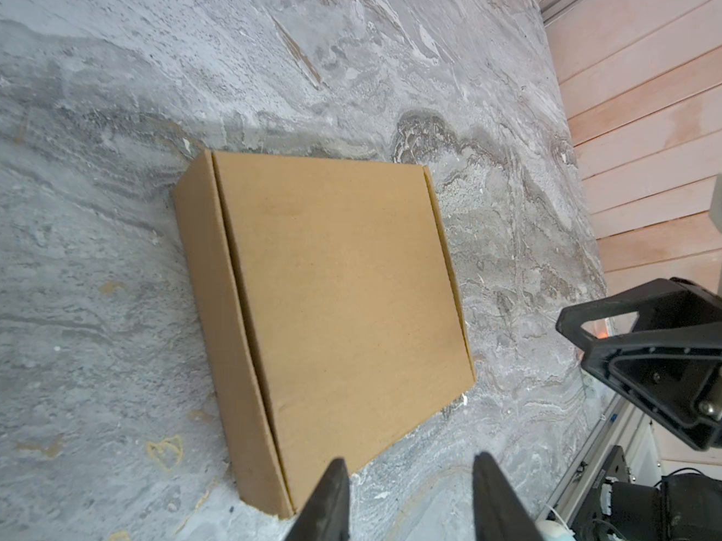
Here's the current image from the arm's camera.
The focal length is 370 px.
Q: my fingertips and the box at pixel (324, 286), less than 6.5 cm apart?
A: no
